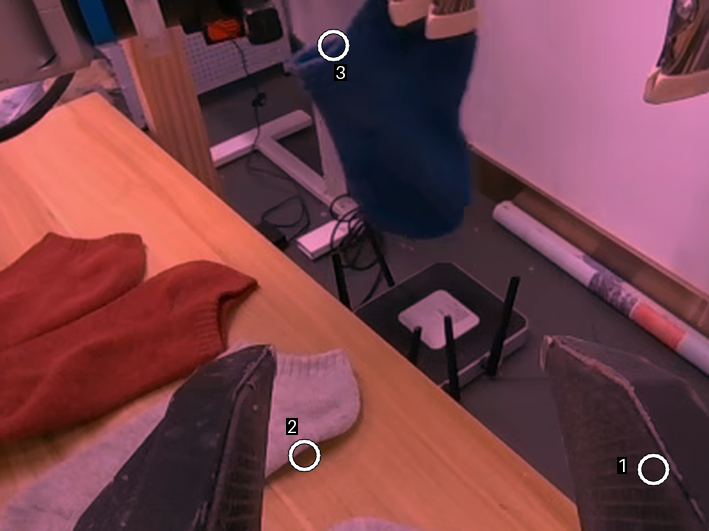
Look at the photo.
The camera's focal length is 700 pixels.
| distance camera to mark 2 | 33.9 cm. |
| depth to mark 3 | 31.9 cm. |
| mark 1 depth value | 6.9 cm. |
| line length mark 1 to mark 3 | 28.0 cm. |
